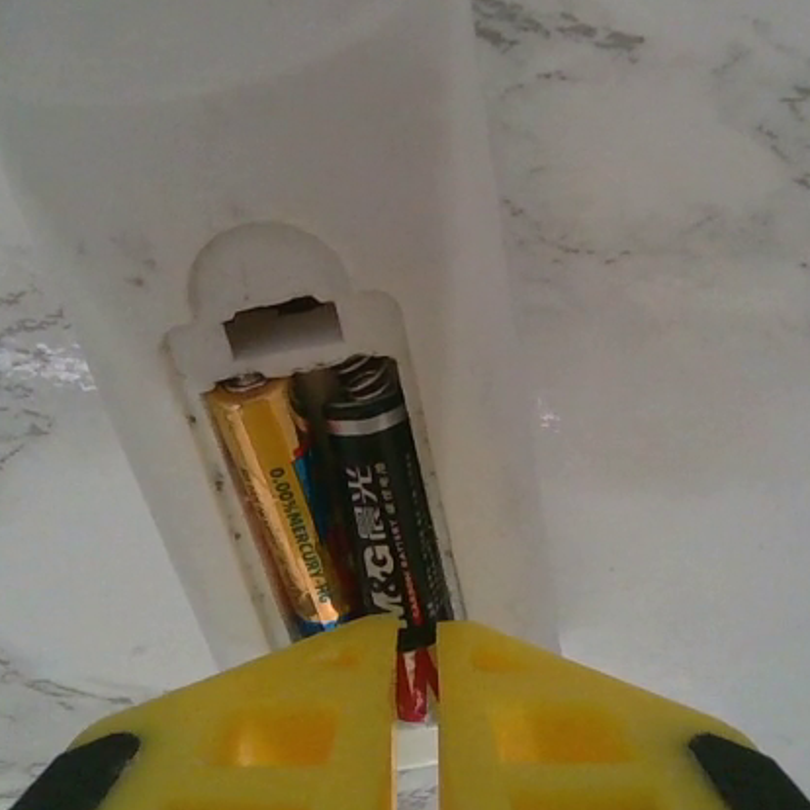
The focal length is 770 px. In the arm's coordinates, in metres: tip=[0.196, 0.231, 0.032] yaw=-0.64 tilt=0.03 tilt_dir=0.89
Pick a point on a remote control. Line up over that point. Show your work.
Remote control: pixel (179, 122)
Spot straight below the gripper: (417, 620)
Gap right in the image ≈ -0.024 m
Gap up in the image ≈ 0.062 m
Image right, in the arm's axes = (cos(yaw), sin(yaw)) = (cos(-0.64), sin(-0.64)) = (0.802, -0.597)
Image up, in the arm's axes = (-sin(yaw), cos(yaw)) = (0.597, 0.802)
Move = gap right * image right + gap up * image up = -0.024 * (0.802, -0.597) + 0.062 * (0.597, 0.802) = (0.018, 0.064) m
Goal = tip + move = (0.196, 0.231) + (0.018, 0.064) = (0.214, 0.295) m
Distance to move = sqrt(0.018^2 + 0.064^2) = 0.066 m
Lined up to begin with (within 0.02 m)? 0.066 >= 0.02, so no
